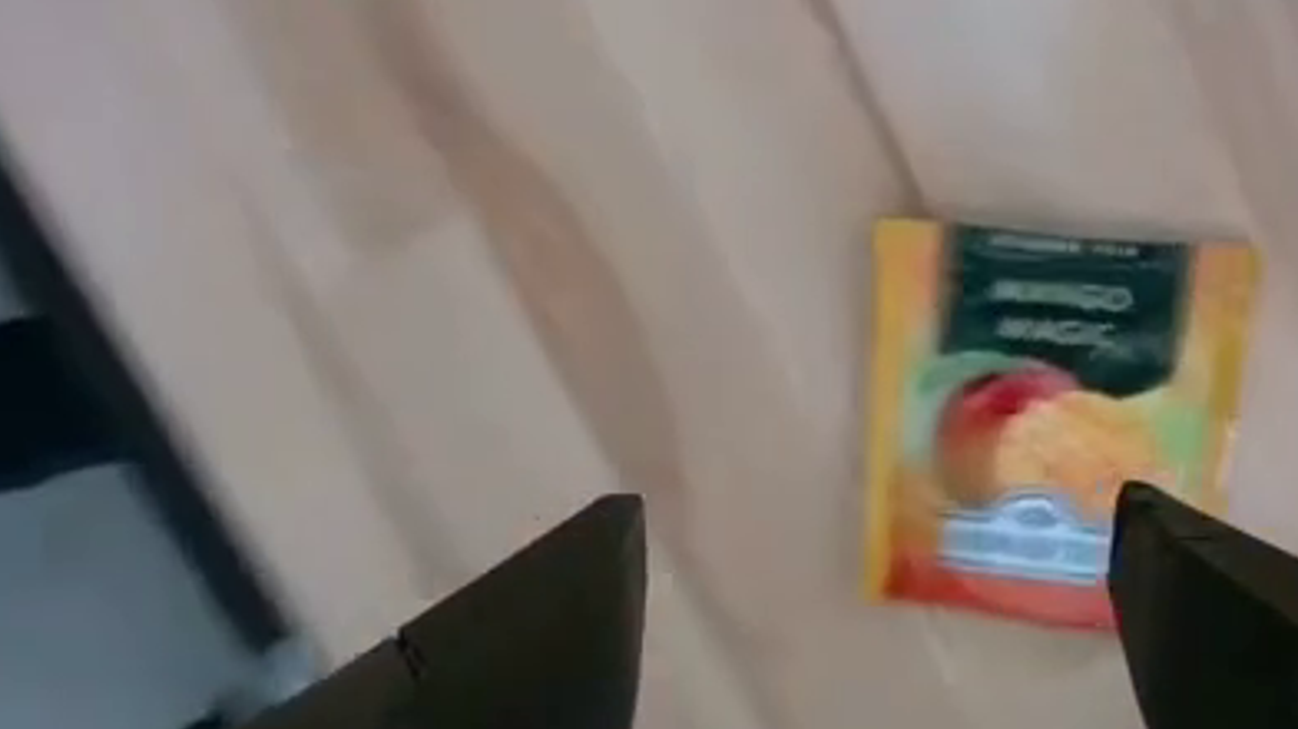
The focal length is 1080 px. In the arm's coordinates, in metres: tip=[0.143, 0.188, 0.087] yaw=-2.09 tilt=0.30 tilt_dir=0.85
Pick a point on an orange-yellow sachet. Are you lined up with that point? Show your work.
Orange-yellow sachet: at (1061, 419)
Spot straight below the gripper: (1008, 318)
Error right in the picture ~ 0.010 m
Error up in the picture ~ -0.018 m
Picture right, in the arm's axes = (cos(yaw), sin(yaw)) = (cos(-2.09), sin(-2.09)) = (-0.496, -0.868)
Picture up, in the arm's axes = (-sin(yaw), cos(yaw)) = (0.868, -0.496)
Move = error right * picture right + error up * picture up = 0.010 * (-0.496, -0.868) + (-0.018) * (0.868, -0.496) = (-0.021, 0.000) m
Target = tip + move = (0.143, 0.188) + (-0.021, 0.000) = (0.122, 0.188) m
Distance to move = sqrt((-0.021)**2 + 0.000**2) = 0.021 m
Lined up (within 0.02 m)? 0.021 >= 0.02, so no
